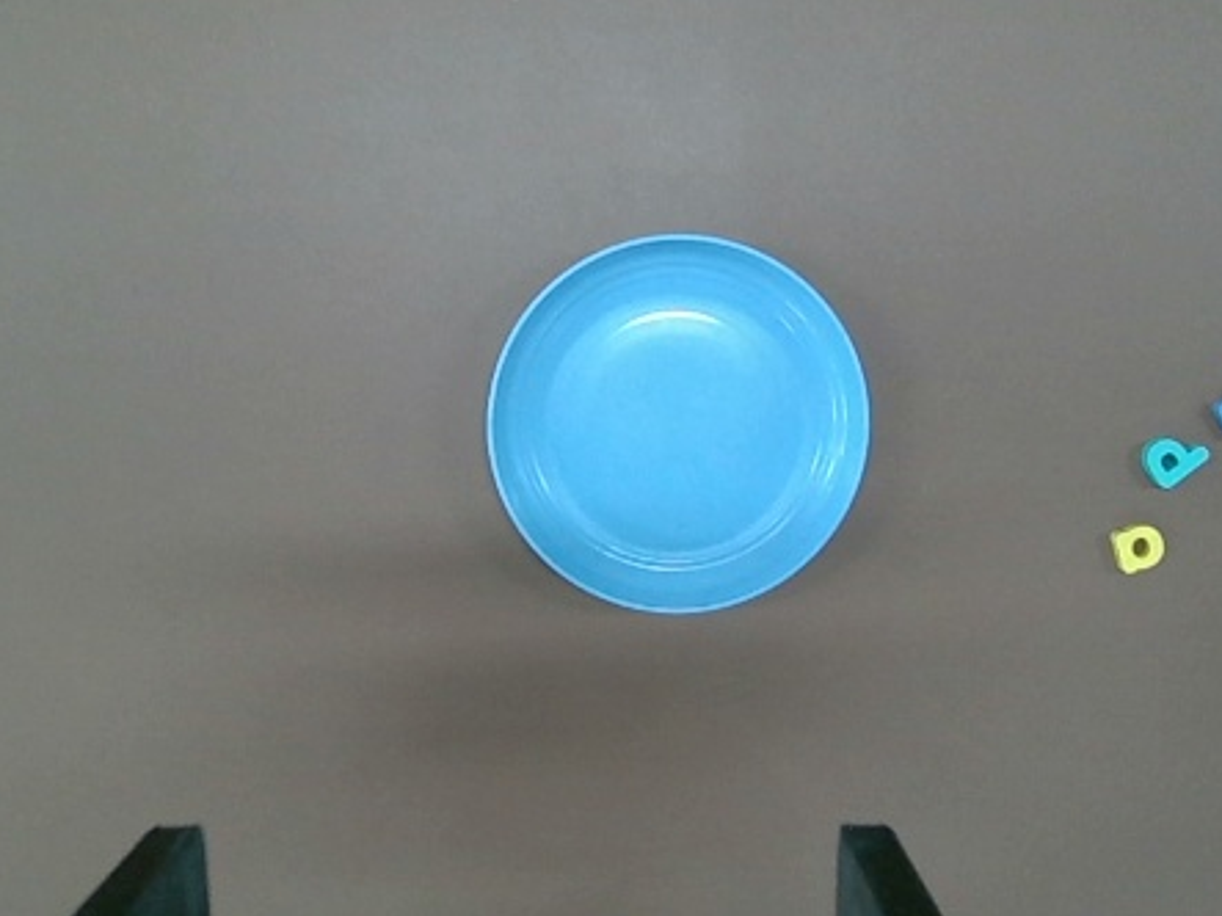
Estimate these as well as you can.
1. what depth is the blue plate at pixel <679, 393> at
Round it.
22 inches, roughly.
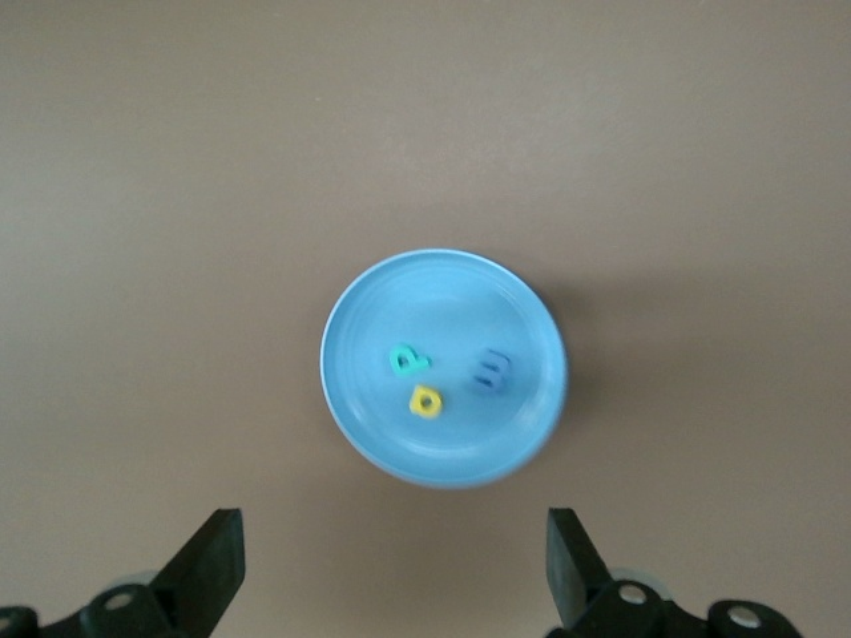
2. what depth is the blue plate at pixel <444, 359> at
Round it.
17 inches, roughly.
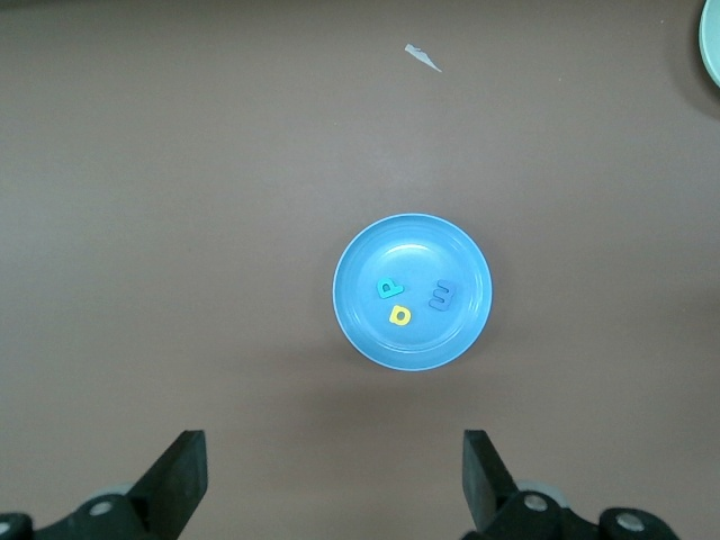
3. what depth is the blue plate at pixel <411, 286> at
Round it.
22 inches, roughly.
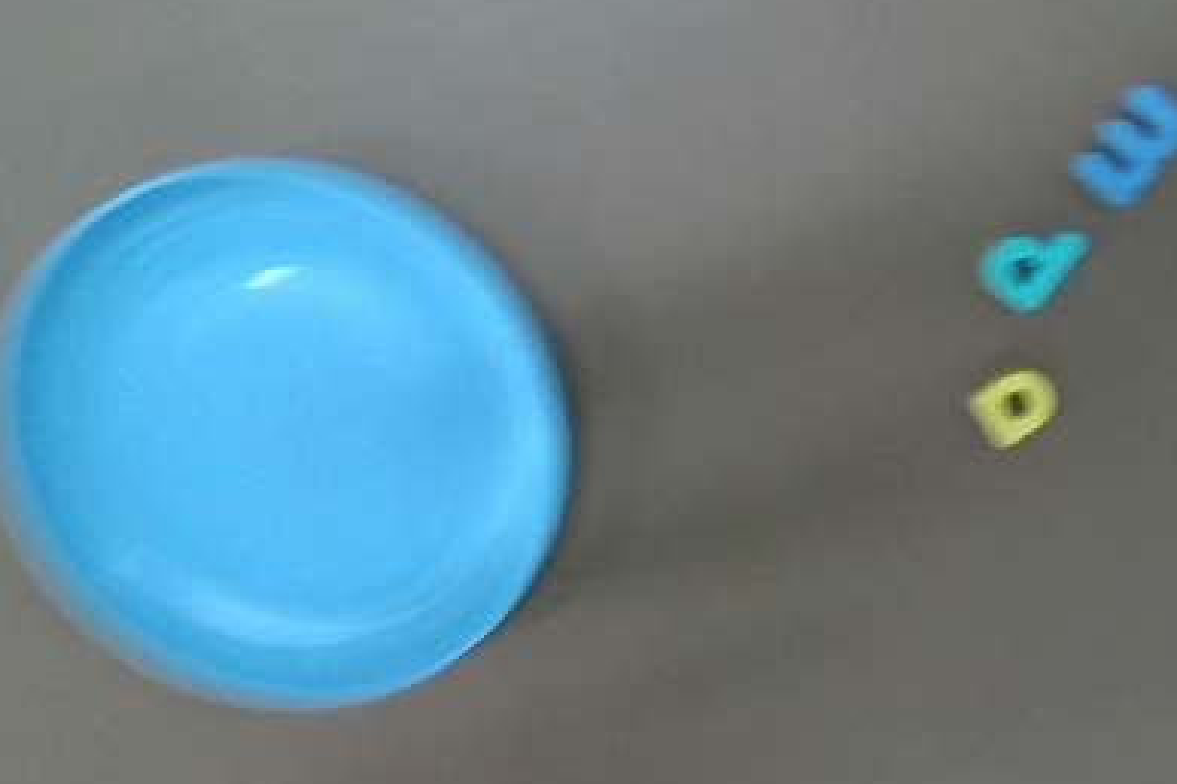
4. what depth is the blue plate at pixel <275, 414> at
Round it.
17 inches, roughly.
